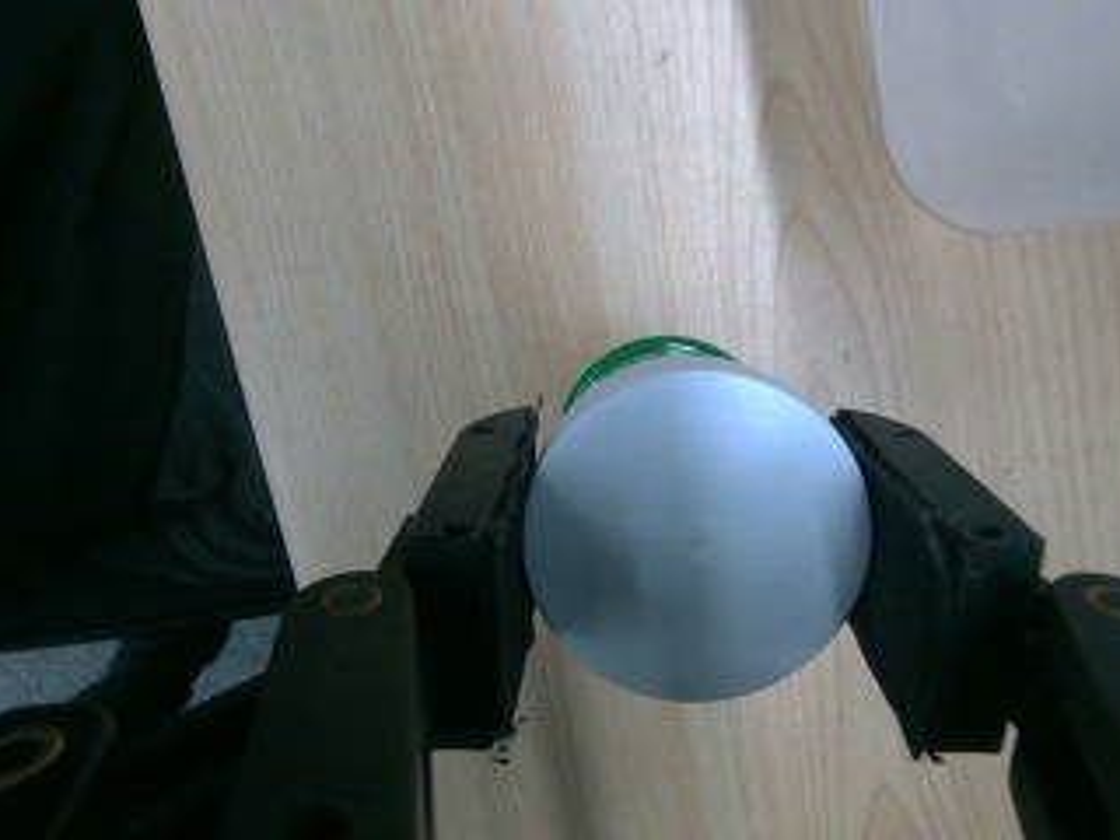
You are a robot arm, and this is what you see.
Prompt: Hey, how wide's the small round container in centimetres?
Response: 3.8 cm.

